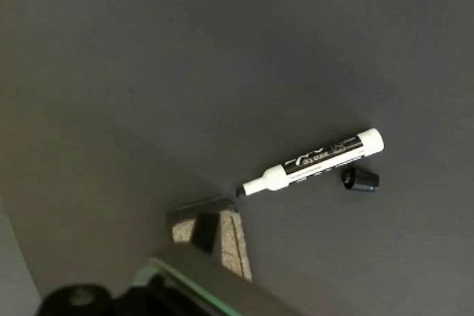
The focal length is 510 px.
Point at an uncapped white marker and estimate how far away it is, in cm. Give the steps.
Pixel: (313, 165)
Edges: (236, 192), (382, 137)
Size in pixels = √((382 − 236)² + (192 − 137)²) = 156 px
Real size ≈ 12.2 cm
Depth = focal length × real size / size in pixels = 510 × 12.2 / 156 = 39.9 cm
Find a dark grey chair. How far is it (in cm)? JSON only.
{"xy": [260, 46], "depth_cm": 35.5}
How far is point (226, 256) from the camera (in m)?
0.369
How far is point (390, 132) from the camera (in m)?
0.404
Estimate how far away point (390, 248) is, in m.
0.436
